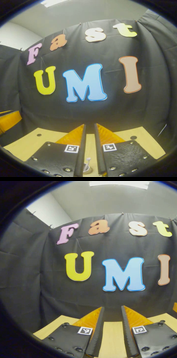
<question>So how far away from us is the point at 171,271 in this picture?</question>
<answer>The camera is 477 millimetres from the point at 171,271.</answer>
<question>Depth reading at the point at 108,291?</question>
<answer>697 millimetres.</answer>
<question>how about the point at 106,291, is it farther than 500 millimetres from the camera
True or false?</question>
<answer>True.</answer>
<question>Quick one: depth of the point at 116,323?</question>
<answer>586 millimetres.</answer>
